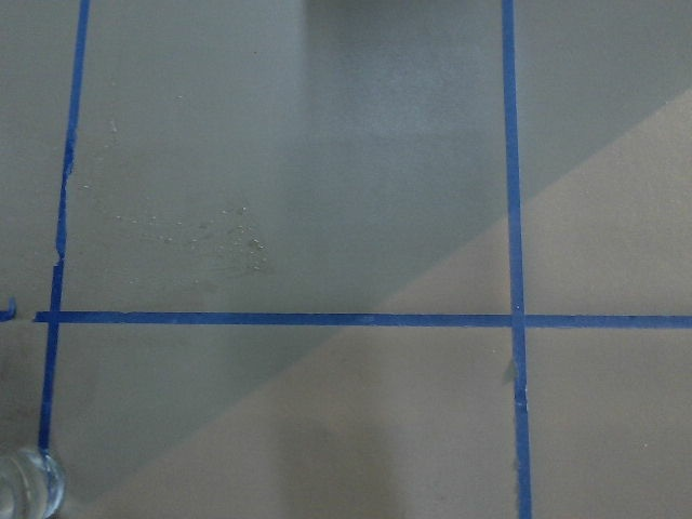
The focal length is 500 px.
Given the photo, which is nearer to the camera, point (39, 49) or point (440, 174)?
point (440, 174)

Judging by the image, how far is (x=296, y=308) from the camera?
42.3 cm

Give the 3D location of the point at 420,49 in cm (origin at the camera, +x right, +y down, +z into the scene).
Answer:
(6.4, -18.4, 44.2)

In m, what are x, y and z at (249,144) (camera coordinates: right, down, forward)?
(-0.088, -0.102, 0.447)

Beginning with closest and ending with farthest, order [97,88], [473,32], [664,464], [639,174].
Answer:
[664,464] < [639,174] < [473,32] < [97,88]

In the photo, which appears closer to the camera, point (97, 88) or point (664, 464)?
point (664, 464)

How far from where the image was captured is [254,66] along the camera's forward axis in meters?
0.456

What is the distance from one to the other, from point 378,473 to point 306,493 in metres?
0.061

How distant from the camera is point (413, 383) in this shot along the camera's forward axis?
406 mm

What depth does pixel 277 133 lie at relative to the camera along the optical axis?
44.6cm

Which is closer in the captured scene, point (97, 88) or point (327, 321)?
point (327, 321)

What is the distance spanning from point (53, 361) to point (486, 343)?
0.373 m

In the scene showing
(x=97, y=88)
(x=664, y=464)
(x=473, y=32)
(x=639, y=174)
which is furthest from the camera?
(x=97, y=88)

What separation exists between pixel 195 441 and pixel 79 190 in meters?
0.249

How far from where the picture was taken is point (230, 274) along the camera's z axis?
0.433 meters

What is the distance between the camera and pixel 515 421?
39.4cm

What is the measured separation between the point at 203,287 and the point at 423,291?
0.189m

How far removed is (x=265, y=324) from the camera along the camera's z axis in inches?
16.70

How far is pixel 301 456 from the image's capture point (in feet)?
1.336

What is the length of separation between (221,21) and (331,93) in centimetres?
12.9

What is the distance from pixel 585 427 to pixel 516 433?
0.053 metres

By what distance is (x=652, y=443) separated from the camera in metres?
0.383

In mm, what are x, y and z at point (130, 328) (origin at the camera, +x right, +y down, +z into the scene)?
(-189, 61, 436)
